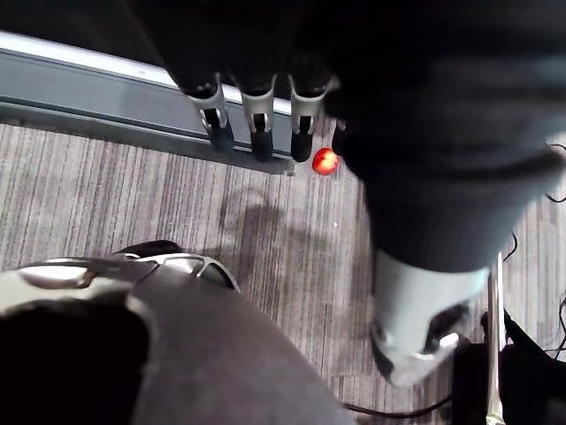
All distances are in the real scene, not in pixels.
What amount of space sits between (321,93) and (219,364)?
12.4cm

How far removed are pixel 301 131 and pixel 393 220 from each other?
111 mm

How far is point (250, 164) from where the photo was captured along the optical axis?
566mm

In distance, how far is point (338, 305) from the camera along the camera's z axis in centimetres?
62.6

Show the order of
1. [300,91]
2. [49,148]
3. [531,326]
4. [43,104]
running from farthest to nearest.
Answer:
[531,326] > [49,148] > [43,104] > [300,91]

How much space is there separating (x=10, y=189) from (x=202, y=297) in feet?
1.93

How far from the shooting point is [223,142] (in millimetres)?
165

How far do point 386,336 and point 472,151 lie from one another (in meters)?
0.07

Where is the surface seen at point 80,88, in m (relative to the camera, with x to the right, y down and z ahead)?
(-0.318, -0.198, 0.402)

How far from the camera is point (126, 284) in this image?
5.28 inches

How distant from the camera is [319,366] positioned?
0.60 m

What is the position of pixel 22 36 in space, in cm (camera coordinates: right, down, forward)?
(-39.3, -26.9, 38.0)

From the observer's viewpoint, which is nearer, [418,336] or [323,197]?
[418,336]

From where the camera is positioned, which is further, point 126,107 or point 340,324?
point 340,324

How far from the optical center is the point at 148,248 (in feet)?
1.71

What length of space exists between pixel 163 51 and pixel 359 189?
24.53 inches

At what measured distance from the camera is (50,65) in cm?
39.1

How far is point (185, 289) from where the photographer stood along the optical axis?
0.479 feet

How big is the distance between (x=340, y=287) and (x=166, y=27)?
24.30 inches

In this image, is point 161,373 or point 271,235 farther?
point 271,235

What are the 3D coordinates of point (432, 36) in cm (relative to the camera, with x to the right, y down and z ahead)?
(2.5, -3.2, 4.6)

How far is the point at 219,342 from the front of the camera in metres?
0.10

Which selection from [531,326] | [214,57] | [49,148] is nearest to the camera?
[214,57]
